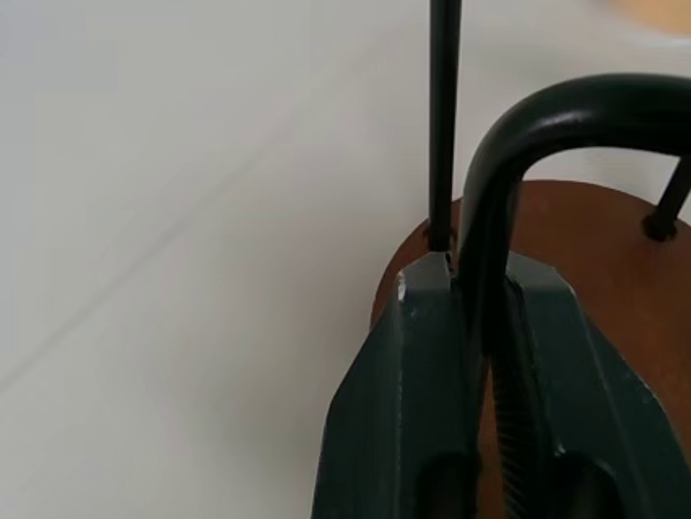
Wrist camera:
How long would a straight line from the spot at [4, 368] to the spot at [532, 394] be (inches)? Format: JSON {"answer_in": 7.8}
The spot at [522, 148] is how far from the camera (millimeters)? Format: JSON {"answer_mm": 62}
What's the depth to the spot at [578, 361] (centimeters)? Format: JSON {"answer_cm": 6.6}
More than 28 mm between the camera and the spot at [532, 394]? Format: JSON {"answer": true}
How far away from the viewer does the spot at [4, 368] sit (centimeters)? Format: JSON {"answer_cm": 21.4}
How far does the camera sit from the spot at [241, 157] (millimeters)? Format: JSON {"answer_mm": 249}
